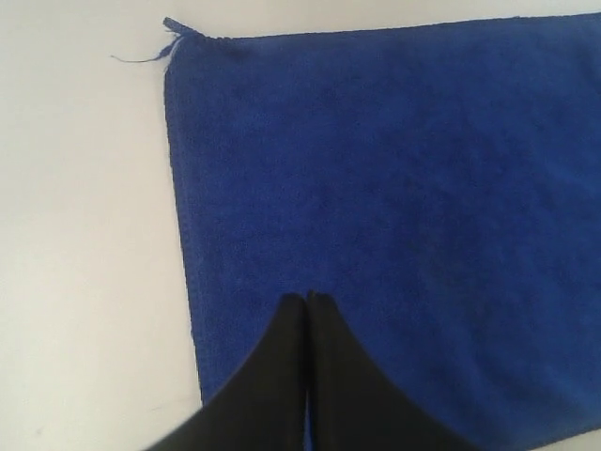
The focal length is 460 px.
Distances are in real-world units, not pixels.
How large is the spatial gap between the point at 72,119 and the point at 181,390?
0.17 meters

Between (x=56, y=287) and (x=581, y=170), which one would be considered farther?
(x=581, y=170)

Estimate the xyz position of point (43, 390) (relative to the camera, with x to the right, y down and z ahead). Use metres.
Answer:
(-0.134, 0.097, 0.245)

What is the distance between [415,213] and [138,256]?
0.17m

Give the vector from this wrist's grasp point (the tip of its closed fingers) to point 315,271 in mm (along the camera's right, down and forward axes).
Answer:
(9, 9, 163)

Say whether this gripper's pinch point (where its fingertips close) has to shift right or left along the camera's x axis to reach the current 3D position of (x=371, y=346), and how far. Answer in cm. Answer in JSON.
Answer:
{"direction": "right", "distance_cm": 4.2}

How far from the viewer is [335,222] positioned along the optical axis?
0.959 feet

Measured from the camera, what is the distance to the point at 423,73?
0.33 meters

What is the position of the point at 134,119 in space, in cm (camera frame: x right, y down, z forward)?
(-10.1, -5.2, 28.7)

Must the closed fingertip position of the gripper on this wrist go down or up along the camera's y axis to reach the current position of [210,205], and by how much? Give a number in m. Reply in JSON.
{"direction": "up", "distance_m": 0.032}

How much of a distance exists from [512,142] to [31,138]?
1.015 ft

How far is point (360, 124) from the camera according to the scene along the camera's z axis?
310 millimetres

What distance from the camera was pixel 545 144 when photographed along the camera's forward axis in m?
0.33

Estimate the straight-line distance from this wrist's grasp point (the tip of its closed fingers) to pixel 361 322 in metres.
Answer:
0.17

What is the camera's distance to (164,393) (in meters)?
0.26

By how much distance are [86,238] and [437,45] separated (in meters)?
0.27

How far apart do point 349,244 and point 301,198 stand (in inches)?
1.65

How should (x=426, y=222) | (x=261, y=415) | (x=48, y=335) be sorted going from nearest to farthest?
(x=261, y=415)
(x=48, y=335)
(x=426, y=222)

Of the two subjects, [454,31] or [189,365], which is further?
[454,31]

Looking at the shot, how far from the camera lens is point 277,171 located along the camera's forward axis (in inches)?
11.51

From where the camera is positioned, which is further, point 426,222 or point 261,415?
point 426,222

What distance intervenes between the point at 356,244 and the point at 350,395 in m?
0.22

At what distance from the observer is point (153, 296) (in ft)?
0.87

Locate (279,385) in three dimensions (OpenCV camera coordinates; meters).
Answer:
(-0.003, 0.030, 0.076)

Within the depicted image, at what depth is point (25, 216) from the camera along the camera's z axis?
0.863ft

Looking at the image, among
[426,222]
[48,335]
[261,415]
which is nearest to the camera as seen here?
[261,415]

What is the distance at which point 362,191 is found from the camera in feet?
0.98
